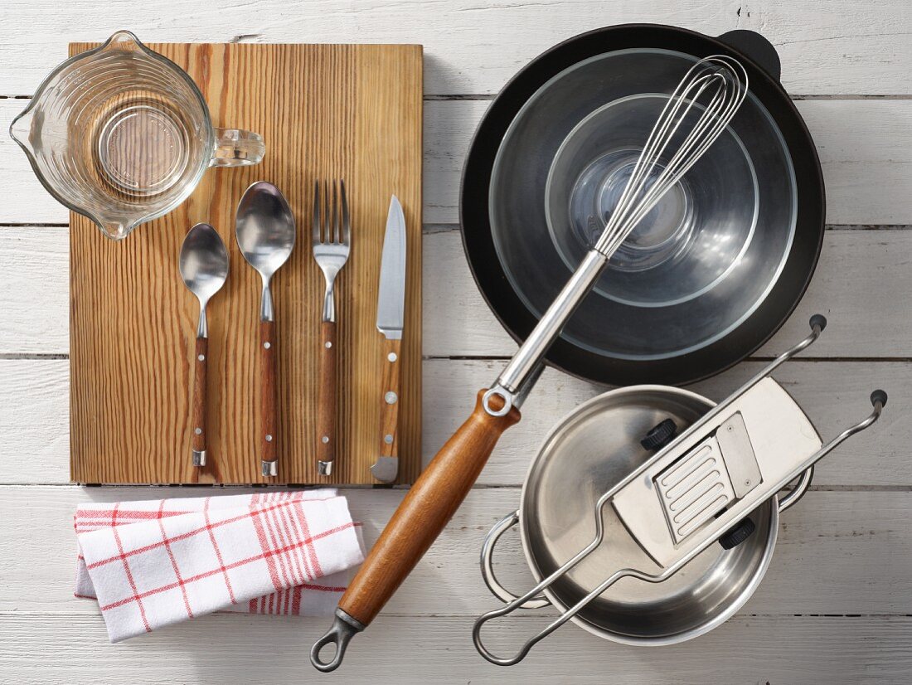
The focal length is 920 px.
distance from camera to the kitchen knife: 65.8 cm.
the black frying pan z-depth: 64.4 cm.
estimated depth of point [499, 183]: 64.5 cm.
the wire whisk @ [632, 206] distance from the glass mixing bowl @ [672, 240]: 3.9 cm.
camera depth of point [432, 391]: 68.0 cm.
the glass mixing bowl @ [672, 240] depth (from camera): 66.3 cm.
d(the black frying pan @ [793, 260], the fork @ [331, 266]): 32.4 cm.
